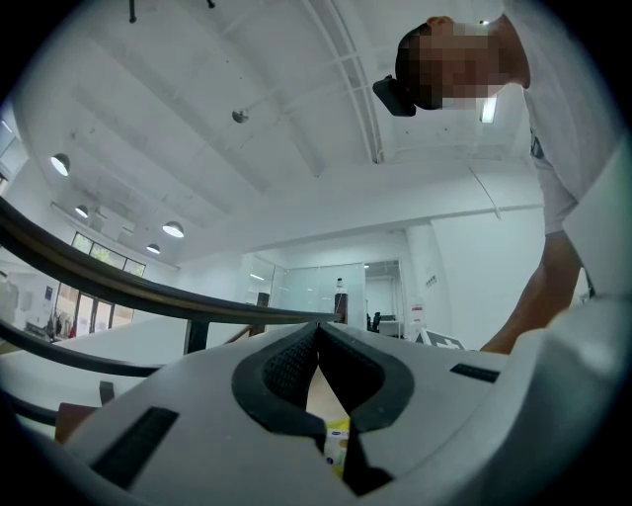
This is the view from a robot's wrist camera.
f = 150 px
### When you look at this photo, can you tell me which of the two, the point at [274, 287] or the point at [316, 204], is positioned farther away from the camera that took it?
point at [274, 287]

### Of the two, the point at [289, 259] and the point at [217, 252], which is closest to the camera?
point at [217, 252]

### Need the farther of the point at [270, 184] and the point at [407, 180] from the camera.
point at [270, 184]

